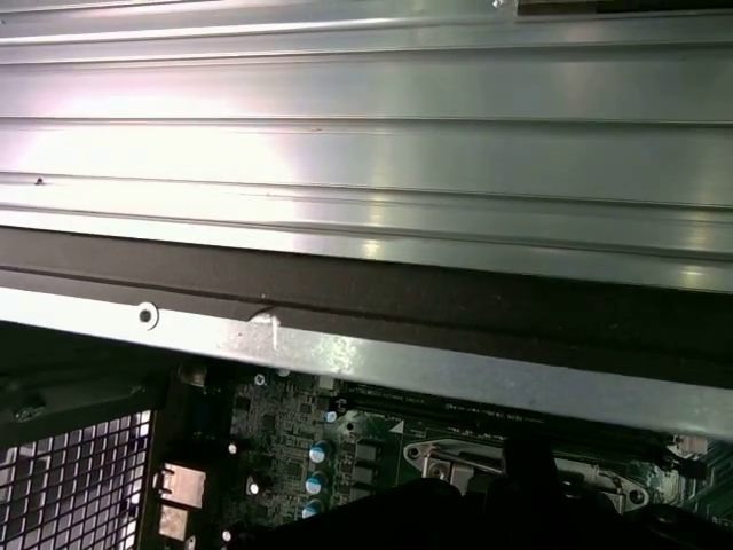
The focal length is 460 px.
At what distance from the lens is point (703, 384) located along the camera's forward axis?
5.9 centimetres

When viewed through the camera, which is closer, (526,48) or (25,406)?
(25,406)

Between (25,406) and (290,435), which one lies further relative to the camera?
(290,435)

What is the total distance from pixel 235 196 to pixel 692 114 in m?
0.241

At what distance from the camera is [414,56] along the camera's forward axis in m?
0.248

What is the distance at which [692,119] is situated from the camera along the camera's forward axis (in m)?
0.212

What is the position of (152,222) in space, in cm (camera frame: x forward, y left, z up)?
(28.7, 13.4, 3.9)

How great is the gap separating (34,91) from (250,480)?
12.01 inches

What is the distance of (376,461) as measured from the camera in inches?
8.46

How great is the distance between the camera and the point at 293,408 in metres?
0.228

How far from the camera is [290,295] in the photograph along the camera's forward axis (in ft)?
0.240

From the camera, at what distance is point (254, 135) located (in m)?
0.270

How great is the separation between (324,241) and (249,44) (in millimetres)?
132

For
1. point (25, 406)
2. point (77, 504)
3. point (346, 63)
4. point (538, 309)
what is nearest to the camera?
point (538, 309)

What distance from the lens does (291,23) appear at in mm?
267

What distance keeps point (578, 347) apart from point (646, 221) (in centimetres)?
19.0

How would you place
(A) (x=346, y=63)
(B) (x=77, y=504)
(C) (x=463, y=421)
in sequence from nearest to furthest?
(B) (x=77, y=504) < (C) (x=463, y=421) < (A) (x=346, y=63)

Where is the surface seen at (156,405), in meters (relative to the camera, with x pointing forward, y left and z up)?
(0.207, 0.095, -0.056)

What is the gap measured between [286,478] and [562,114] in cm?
23.0

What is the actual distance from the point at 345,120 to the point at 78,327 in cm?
20.4

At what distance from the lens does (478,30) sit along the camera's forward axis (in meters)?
0.238

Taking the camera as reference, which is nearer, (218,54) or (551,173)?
(551,173)

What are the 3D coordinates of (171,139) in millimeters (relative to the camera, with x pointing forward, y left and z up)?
(285, 122, 91)
